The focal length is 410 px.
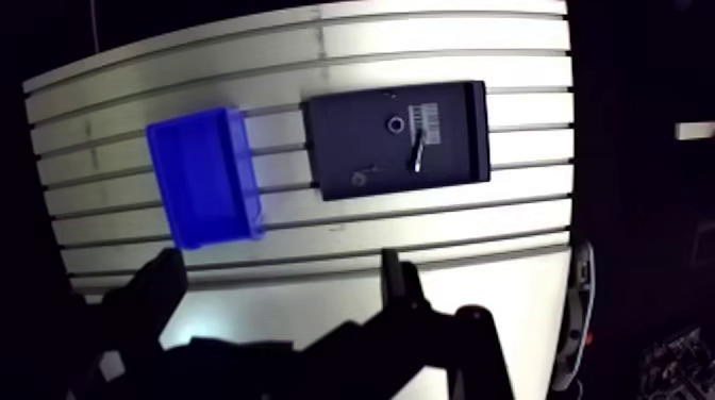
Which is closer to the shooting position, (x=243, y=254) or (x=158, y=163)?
(x=158, y=163)

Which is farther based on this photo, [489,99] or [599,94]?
[599,94]

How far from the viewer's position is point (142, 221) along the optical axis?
1.719 feet

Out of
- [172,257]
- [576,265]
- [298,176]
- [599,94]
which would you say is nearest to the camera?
[172,257]

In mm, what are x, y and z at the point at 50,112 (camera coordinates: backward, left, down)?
(-470, 450, -147)

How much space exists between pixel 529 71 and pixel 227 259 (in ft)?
1.57

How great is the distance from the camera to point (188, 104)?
18.84 inches

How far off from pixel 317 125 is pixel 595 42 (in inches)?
55.83

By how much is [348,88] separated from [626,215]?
5.331 feet

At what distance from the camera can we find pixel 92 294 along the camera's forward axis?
0.56 metres

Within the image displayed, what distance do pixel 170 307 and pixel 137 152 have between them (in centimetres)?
42.6

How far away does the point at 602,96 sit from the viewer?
4.501 ft

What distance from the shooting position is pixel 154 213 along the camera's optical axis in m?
0.52

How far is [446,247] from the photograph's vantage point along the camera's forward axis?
21.37 inches

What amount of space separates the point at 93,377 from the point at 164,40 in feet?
1.52

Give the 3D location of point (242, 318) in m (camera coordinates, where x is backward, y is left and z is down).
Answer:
(-0.561, 0.161, 0.155)

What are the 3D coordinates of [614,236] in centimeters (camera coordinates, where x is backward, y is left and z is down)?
(-155.8, -117.2, 11.5)

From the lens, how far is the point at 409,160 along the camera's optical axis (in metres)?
0.50

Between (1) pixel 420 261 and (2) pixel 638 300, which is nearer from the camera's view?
(1) pixel 420 261

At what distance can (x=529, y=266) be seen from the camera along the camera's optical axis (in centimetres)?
54.4

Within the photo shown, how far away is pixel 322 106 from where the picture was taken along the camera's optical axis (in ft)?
1.56

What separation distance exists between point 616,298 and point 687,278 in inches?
21.78

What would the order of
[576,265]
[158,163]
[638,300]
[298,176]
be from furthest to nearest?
[638,300] > [576,265] > [298,176] > [158,163]
